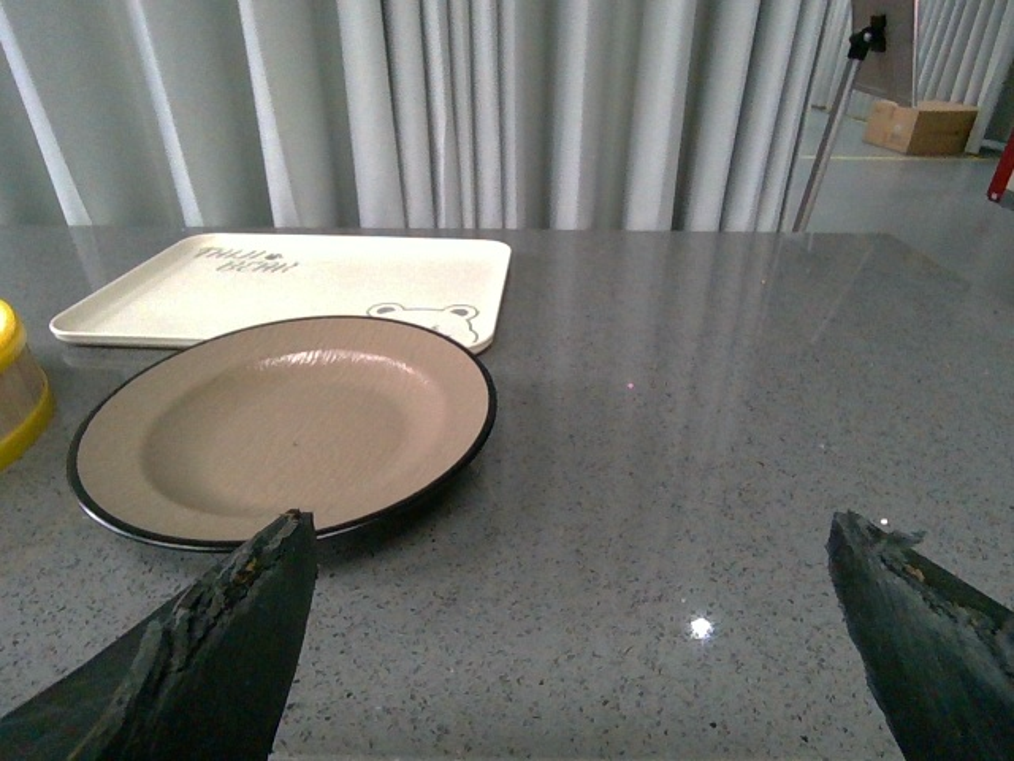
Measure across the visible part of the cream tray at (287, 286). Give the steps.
Actual size ≈ 37.3 cm
Edge pixels: (101, 289), (501, 295)
Size in pixels = √((501 − 101)² + (295 − 289)²) = 400 px
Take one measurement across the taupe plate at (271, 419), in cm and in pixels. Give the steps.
Actual size ≈ 21.5 cm
Edge pixels: (69, 462), (496, 402)
Size in pixels = √((496 − 69)² + (462 − 402)²) = 431 px
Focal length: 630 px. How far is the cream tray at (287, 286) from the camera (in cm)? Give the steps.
Distance from the camera = focal length × actual size / size in pixels = 630 × 37.3 / 400 = 58.7 cm
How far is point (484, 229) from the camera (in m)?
0.800
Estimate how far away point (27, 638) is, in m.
0.272
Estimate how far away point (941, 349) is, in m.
0.518
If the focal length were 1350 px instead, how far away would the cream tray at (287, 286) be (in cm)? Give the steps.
Distance from the camera = focal length × actual size / size in pixels = 1350 × 37.3 / 400 = 125.9 cm
